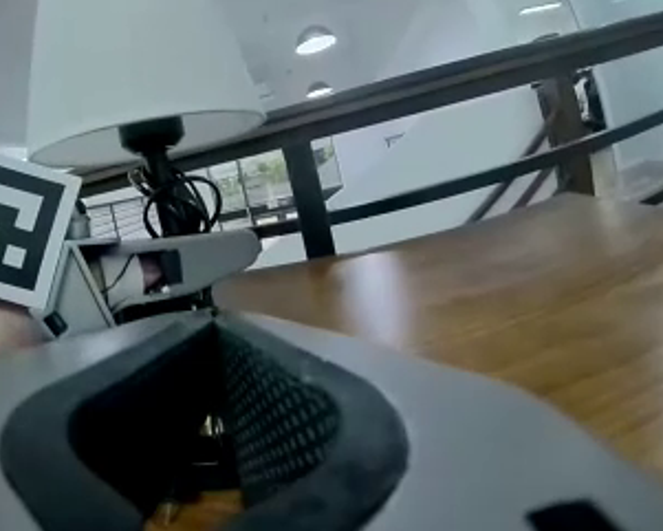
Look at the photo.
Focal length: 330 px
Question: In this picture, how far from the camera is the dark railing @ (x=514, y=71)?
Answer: 60.5 centimeters

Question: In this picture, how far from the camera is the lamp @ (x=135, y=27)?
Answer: 11.2 centimeters

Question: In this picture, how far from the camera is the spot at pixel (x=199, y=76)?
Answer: 13.5 centimeters

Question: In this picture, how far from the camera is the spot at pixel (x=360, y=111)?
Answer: 61.7 centimeters

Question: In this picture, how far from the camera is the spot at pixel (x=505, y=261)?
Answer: 43.4 centimeters

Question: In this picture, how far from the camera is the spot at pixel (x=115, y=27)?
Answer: 10.7 centimeters

